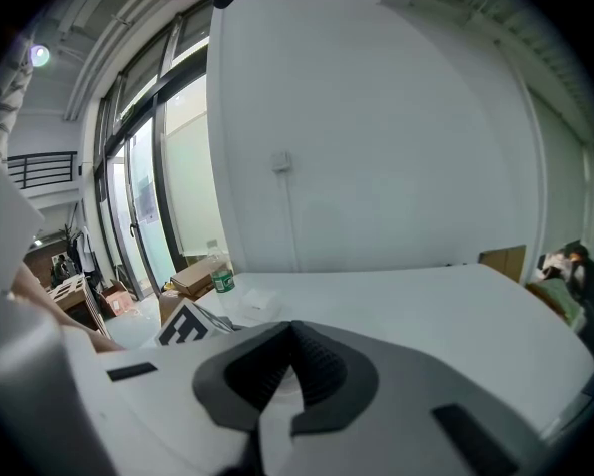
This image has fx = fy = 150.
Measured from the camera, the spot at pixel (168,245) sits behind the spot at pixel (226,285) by 81cm.
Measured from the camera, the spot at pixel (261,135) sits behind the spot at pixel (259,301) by 24cm.
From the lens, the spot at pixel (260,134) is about 62cm away.
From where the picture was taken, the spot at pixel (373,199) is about 60cm away.
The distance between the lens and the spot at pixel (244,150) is 65cm.
